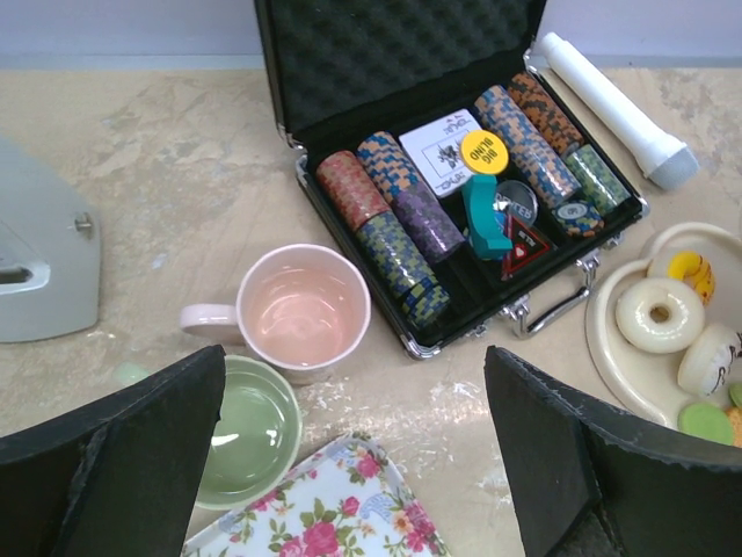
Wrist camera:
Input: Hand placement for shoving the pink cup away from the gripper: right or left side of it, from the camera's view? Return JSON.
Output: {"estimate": "right"}
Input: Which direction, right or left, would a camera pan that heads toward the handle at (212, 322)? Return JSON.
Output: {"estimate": "left"}
